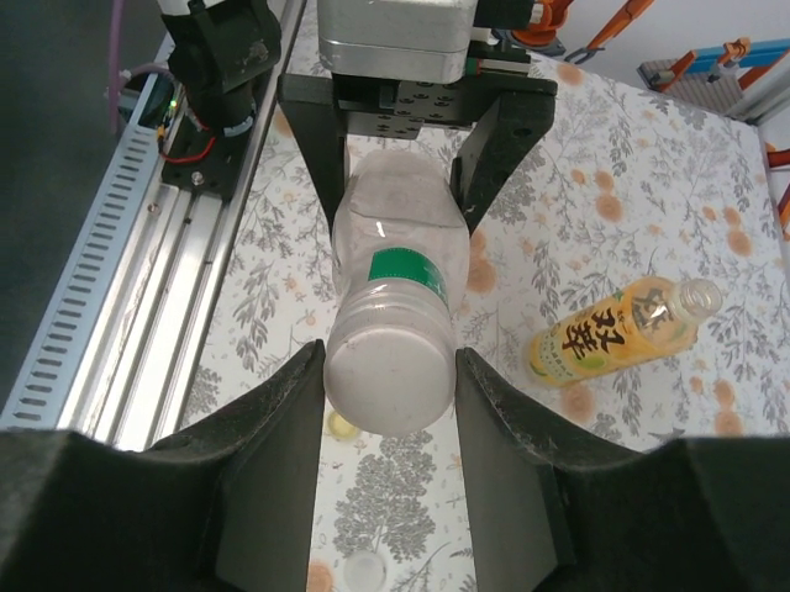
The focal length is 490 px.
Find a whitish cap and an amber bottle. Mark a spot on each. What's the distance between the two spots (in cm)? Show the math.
Whitish cap: pixel (390, 384), depth: about 13.8 cm
Amber bottle: pixel (617, 331), depth: about 37.2 cm
Gap across the image: about 17.2 cm
Depth gap = 37.2 - 13.8 = 23.4 cm
Total distance = sqrt(gap across the image^2 + depth gap^2) = sqrt(17.2^2 + 23.4^2) = 29.0 cm
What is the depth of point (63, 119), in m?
0.48
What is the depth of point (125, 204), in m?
0.47
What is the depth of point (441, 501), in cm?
44.2
